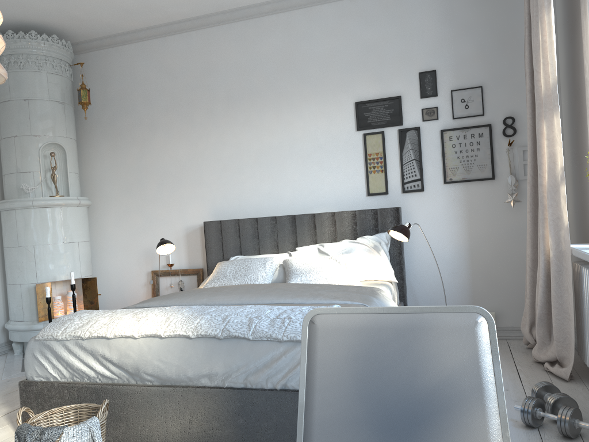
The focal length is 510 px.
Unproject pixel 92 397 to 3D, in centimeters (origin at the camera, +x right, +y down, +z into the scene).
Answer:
(-93, 77, 235)

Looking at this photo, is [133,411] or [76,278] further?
[76,278]

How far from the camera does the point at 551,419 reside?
2.24 metres

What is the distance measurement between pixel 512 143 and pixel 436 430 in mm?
3188

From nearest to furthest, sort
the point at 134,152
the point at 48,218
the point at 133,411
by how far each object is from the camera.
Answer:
1. the point at 133,411
2. the point at 48,218
3. the point at 134,152

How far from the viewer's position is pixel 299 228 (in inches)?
163

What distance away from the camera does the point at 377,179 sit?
4.09 m

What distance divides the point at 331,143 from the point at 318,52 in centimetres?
75

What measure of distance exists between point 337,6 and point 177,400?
130 inches

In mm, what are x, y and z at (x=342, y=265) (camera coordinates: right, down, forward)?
(333, 244, 3531)

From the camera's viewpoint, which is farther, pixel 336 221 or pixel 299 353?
pixel 336 221

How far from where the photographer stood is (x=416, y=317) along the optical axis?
1.11 m

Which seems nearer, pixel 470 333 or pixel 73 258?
pixel 470 333

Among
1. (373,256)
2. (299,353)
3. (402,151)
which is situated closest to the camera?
(299,353)

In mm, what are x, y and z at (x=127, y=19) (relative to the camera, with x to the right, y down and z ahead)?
(-1430, -1805, 4364)

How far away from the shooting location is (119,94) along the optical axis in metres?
4.81

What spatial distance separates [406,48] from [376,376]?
3.43 metres

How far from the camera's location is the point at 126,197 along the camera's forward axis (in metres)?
4.83

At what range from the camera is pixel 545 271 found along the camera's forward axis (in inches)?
116

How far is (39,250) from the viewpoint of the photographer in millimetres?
4275

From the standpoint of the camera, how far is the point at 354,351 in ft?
3.72

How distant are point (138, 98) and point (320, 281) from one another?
2618mm

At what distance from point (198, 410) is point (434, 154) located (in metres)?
2.68
